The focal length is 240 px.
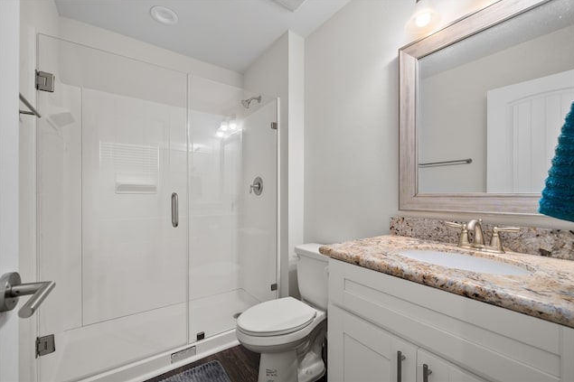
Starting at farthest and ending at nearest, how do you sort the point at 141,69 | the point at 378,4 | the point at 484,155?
the point at 141,69, the point at 378,4, the point at 484,155

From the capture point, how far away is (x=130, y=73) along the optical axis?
182 cm

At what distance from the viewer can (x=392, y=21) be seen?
1.41m

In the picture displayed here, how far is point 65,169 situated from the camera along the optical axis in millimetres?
1660

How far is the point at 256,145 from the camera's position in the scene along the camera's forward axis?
7.07ft

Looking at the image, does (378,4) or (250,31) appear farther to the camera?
(250,31)

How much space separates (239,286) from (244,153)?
1211 mm

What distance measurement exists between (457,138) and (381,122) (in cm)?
42

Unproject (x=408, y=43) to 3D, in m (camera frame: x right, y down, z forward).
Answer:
(0.67, -0.81, 1.33)

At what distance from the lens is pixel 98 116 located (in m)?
1.86

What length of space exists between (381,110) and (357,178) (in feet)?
1.44

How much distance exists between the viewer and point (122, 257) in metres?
2.01

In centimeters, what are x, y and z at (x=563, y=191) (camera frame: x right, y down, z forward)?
(68, 0, 59)

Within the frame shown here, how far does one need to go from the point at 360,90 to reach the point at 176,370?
2.17 metres

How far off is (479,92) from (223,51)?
6.80 feet

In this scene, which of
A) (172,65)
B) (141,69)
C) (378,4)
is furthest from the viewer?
(172,65)

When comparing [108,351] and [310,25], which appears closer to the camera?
[108,351]

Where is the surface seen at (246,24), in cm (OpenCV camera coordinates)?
(-32, -132, 192)

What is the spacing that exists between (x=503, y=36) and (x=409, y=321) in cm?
123

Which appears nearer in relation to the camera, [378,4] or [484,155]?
[484,155]

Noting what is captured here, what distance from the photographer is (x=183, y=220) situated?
2.05 metres

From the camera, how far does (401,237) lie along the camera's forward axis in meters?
1.31

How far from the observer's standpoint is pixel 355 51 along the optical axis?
1624 mm
